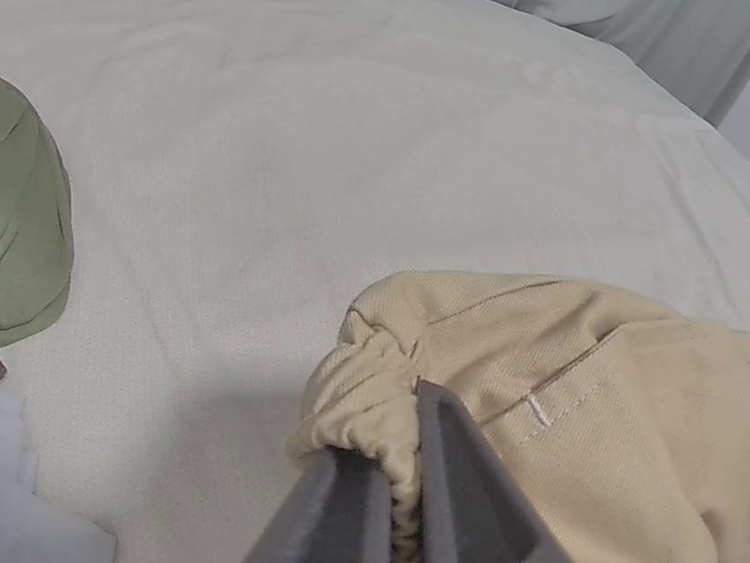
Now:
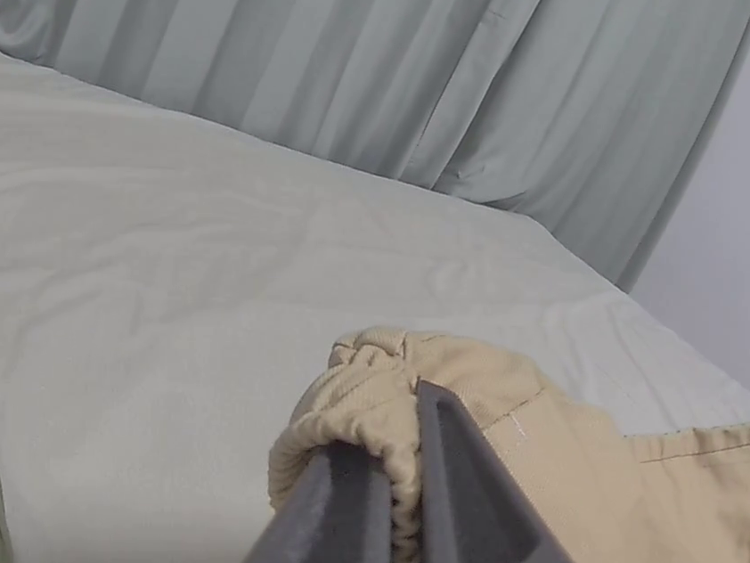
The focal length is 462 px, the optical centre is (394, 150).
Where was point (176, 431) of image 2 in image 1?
[267, 150]
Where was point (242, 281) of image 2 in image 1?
[331, 43]
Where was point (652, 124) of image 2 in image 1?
out of view
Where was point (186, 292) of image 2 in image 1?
[273, 45]
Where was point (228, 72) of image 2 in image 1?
out of view
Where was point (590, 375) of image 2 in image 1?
[685, 176]
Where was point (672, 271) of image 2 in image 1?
out of view
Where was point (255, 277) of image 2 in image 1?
[343, 42]
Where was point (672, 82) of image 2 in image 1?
out of view
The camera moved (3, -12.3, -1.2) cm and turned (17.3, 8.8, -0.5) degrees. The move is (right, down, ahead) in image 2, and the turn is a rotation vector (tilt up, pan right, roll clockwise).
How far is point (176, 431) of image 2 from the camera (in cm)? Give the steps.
Same point in image 1: (267, 150)
Lens distortion: too large to triangulate
Depth ≈ 29.9 cm
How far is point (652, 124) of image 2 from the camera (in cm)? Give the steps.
Same point in image 1: out of view, so can't triangulate
Depth ≈ 170.6 cm
